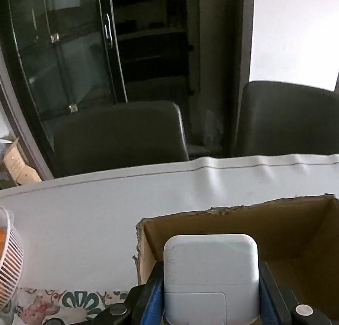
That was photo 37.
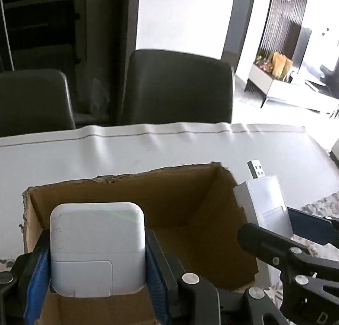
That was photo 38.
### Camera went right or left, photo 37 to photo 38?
Right.

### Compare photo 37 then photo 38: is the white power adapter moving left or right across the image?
Left.

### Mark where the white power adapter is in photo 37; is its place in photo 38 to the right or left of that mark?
Left.

